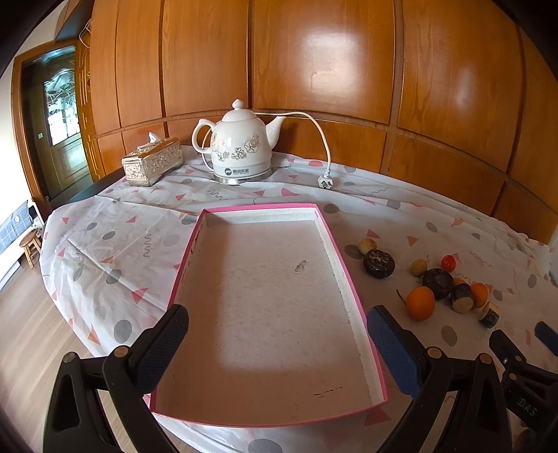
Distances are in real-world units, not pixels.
**Question:** How far from the point at (256, 274) is the point at (455, 222)?
**Answer:** roughly 42.4 cm

**Question:** Let me know the depth of the point at (455, 222).
**Answer:** Somewhere near 34.1 cm.

**Question:** Compared with the pink tray at pixel (209, 244), is the point at (243, 362) farther from the camera? Return a boolean.
**Answer:** false

**Question:** What's the depth of the point at (365, 298) in this frame?
**Answer:** Somewhere near 23.5 cm.

**Question:** What's the depth to the point at (258, 105)?
**Answer:** 50.6 cm.

**Question:** The point at (256, 274) is less than 48 cm from camera, true? Return a boolean.
**Answer:** true

**Question:** What depth does the camera see the point at (254, 136) at?
**Answer:** About 42.6 cm from the camera.

